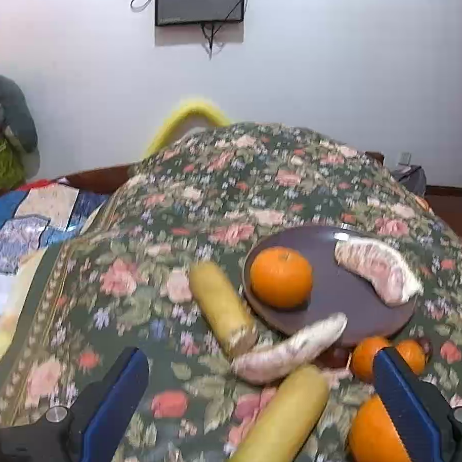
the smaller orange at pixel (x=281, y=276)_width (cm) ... 6
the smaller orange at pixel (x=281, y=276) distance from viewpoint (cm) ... 29
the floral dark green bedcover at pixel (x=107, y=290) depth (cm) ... 31
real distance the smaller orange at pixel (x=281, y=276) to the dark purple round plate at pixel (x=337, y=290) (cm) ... 8
